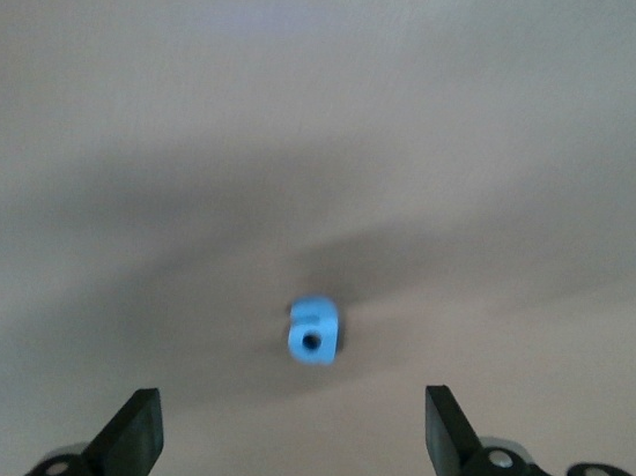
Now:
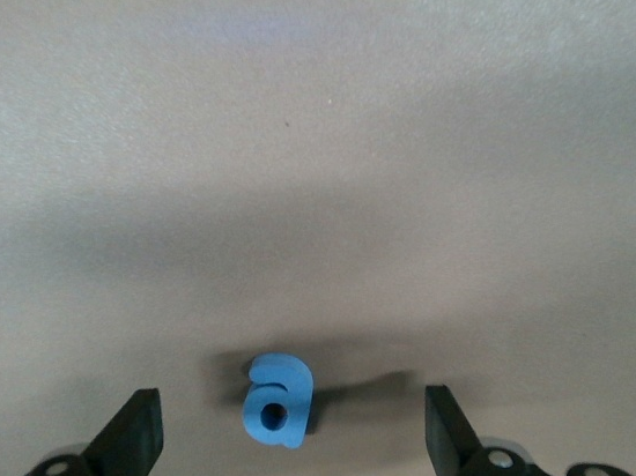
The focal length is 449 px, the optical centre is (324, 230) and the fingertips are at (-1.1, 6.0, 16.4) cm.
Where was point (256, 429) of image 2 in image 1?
[298, 354]
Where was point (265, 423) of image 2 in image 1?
[305, 349]
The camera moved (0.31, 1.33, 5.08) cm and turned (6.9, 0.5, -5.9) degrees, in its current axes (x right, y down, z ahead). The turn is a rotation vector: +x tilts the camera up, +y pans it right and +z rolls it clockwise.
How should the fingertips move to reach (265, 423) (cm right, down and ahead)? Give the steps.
Same point in image 1: (305, 349)
Lens distortion: small
With the camera's turn undone = (305, 349) rotated by (-6.9, -0.5, 5.9) degrees = (285, 406)
Shift in x = 285 - 265 = 20 px
Pixels from centre = 285 - 324 = -39 px
Depth = (focal length × move right - pixels from centre × move ahead) / shift = (449 × 0.31 - (-39) × 5.08) / 20 = (139.19 - (-198.12)) / 20 = 337.31 / 20 = 16.9 cm
Right of the camera = (x - centre x) × depth / focal length = (265 - 324) × 16.9 / 449 = -2.2 cm
Down from the camera = (y - centre y) × depth / focal length = (423 - 230) × 16.9 / 449 = 7.3 cm
Offset = (right, down, depth) - fingertips = (-2.2, 7.3, 16.9) - (-1.1, 6.0, 16.4) = (-1.1, 1.3, 0.5) cm
If I closed now, would that point be between the fingertips? maybe
